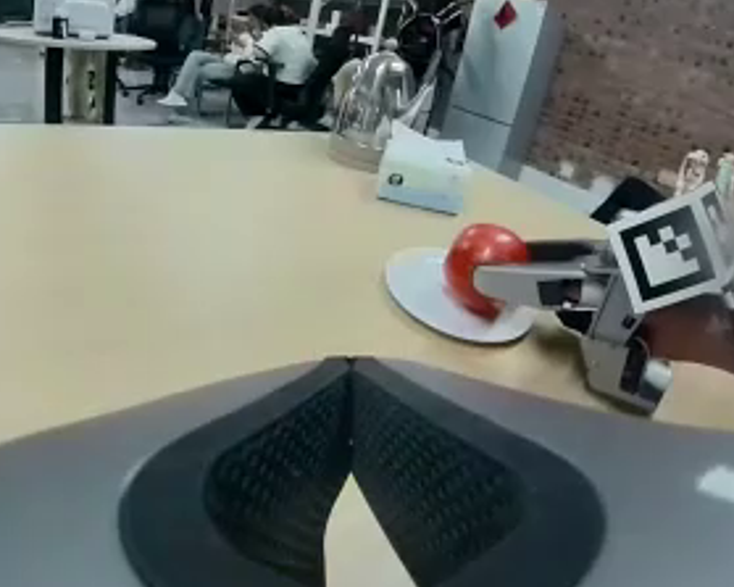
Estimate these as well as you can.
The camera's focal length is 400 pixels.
Point (538, 130) is how far from the camera?
Answer:
~2.70 m.
I wonder if point (498, 9) is further away from the camera than point (361, 517). Return a boolean.
Answer:
True
Depth to point (232, 209), please.
Answer:
~0.45 m.
Which one is deeper in the image, point (672, 119) or point (174, 356)?
Answer:
Point (672, 119).
depth of point (509, 48)
Answer:
~2.11 m.
how far apart point (361, 517) and point (672, 119)
Answer:
~2.95 m.
